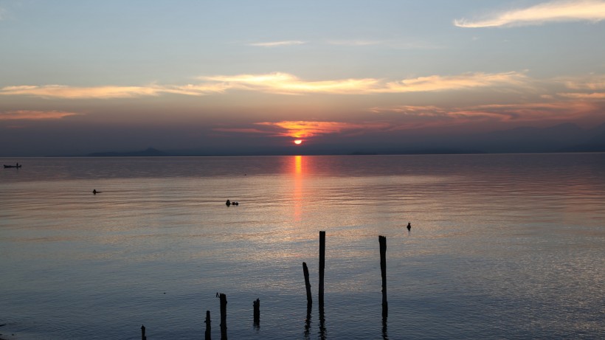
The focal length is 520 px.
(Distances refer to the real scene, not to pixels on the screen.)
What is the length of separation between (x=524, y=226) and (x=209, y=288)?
139 feet

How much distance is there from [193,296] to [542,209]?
6198 cm

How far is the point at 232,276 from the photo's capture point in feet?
134

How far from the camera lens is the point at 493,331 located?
2933 cm

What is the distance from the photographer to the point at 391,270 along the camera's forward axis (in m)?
42.6

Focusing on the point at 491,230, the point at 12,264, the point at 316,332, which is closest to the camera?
the point at 316,332

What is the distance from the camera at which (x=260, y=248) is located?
52344mm

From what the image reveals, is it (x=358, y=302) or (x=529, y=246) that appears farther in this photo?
(x=529, y=246)

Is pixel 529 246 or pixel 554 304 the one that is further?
pixel 529 246

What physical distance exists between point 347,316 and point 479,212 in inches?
2024

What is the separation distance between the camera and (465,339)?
28312 mm

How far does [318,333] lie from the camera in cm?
2923

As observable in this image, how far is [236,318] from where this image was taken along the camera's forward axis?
31.8 m

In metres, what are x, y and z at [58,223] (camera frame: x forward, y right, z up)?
(69.56, -32.34, -7.14)

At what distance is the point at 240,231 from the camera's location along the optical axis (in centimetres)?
6262

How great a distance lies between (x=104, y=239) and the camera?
190 feet

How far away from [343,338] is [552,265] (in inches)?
934

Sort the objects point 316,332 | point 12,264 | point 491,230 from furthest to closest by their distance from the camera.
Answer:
point 491,230 → point 12,264 → point 316,332

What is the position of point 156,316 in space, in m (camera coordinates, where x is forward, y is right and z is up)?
(32.19, -8.99, -8.97)

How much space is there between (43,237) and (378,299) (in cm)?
4103

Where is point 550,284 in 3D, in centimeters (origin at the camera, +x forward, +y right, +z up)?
(3803, 1795, -829)

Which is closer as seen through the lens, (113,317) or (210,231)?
(113,317)

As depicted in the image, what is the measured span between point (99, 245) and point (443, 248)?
34599mm
